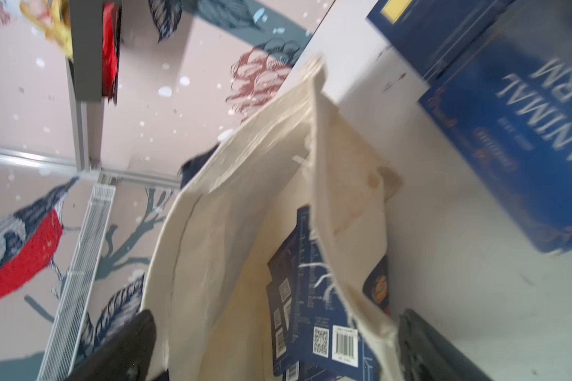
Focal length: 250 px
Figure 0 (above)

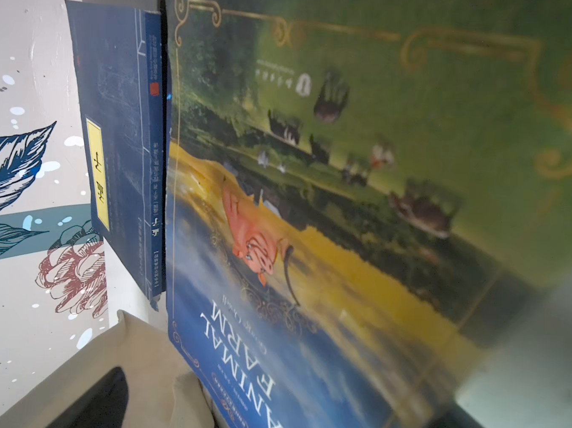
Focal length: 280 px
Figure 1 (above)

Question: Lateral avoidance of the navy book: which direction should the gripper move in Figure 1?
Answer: right

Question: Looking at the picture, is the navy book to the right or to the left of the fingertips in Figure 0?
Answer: right

